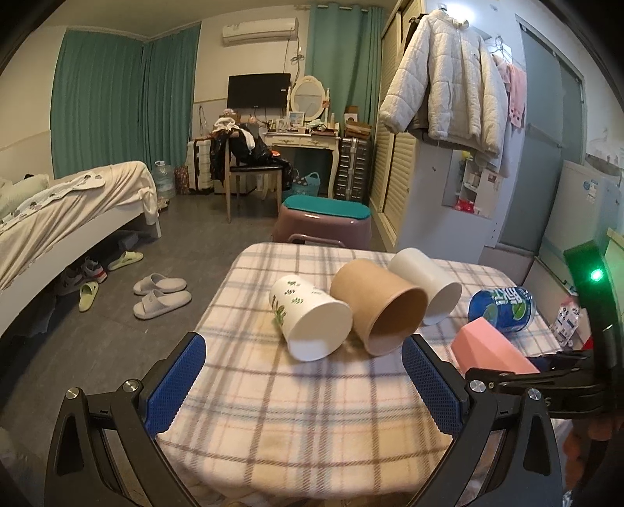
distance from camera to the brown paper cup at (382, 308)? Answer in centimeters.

The depth is 20.4 cm.

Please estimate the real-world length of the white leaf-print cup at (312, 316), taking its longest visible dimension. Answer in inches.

Around 3.6 in long.

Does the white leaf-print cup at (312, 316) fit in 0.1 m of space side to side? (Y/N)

Y.

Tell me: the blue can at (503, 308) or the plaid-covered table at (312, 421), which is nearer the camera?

The plaid-covered table is nearer.

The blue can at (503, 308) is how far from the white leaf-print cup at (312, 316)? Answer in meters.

0.250 m or so.

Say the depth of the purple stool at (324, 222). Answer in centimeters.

Roughly 75.0 cm from the viewpoint.

